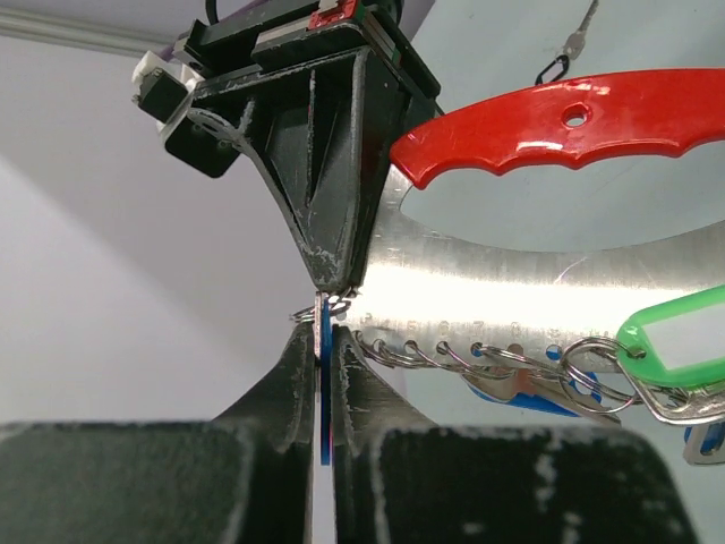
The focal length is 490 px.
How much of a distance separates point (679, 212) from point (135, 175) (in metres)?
0.709

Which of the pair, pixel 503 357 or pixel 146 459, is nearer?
pixel 146 459

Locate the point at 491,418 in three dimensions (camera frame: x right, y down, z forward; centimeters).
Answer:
(15.2, 17.5, 58.9)

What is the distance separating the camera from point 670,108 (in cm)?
12.9

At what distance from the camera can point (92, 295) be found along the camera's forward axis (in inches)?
26.23

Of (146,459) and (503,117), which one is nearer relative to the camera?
(146,459)

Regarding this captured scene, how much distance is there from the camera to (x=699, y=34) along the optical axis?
0.378 meters

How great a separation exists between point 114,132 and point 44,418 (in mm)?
445

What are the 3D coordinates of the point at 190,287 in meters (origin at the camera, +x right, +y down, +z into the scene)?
(-0.260, 0.023, 0.722)

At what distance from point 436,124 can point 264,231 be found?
66.2cm

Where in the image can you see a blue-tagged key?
[325, 391]

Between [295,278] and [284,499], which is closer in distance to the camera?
[284,499]

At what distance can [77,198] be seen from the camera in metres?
0.701

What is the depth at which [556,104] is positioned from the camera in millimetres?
144

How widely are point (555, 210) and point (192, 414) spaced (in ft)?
1.743

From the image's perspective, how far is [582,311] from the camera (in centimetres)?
14.3

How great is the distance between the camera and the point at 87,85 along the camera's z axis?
767 mm

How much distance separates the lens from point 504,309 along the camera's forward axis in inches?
5.91
